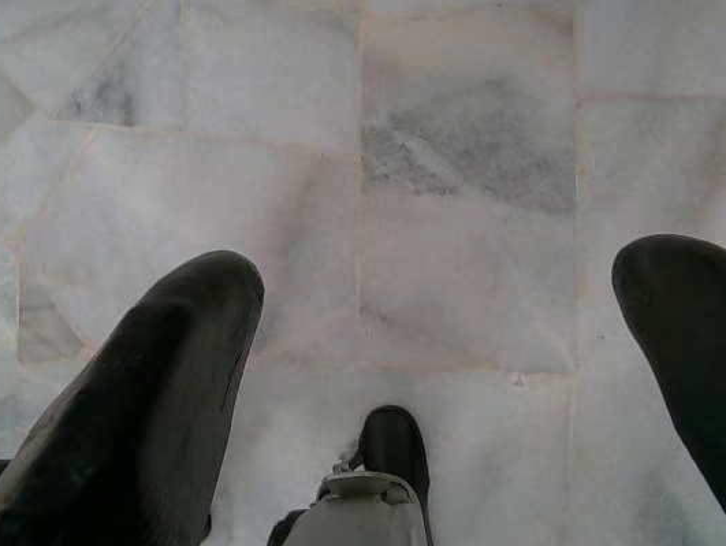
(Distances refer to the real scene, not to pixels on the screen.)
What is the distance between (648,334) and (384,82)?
0.601m

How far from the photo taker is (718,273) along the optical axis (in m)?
0.081

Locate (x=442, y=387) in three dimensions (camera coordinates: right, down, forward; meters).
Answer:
(0.090, 0.131, 0.635)

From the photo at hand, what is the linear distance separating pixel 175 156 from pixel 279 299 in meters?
0.225

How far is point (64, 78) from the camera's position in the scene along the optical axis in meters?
0.714

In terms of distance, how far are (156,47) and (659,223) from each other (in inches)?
25.21

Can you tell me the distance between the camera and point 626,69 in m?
0.611

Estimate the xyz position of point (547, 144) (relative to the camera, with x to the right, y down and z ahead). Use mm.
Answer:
(209, -146, 621)

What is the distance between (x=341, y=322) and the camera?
651mm

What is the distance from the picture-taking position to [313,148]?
657 mm

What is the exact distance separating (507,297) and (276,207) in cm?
29.1

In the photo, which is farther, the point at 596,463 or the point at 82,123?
the point at 82,123

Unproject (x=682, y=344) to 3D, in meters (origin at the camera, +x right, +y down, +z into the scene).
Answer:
(0.049, 0.011, 0.085)

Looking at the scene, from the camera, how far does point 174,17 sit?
68.4 cm

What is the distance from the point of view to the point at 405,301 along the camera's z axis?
2.104 feet

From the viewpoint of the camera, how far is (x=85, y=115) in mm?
709

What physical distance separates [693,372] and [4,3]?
0.923 m

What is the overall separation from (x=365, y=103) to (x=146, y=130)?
0.284 meters

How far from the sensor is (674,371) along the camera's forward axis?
8.8 centimetres
